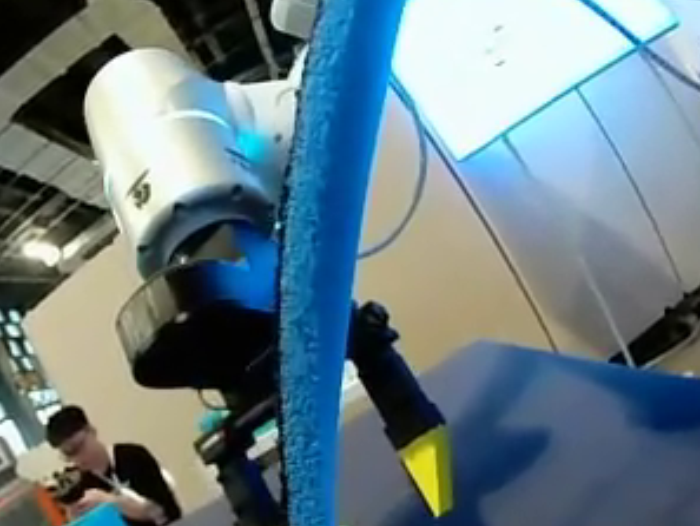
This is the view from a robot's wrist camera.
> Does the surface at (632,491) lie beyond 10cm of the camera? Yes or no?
yes
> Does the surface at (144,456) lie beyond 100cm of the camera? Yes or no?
yes
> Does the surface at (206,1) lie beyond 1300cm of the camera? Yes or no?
no
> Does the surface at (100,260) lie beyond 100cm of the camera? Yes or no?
yes
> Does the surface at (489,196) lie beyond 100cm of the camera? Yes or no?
yes
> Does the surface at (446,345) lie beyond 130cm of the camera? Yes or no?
yes
